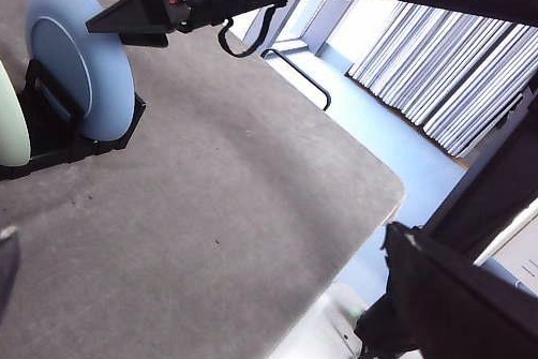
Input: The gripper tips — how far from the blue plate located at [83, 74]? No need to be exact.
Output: 417mm.
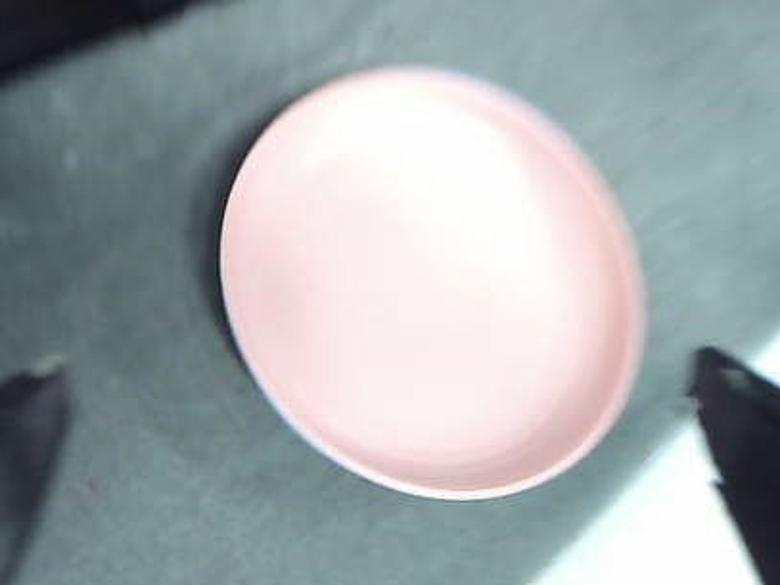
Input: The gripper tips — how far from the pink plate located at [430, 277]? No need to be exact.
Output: 301mm.
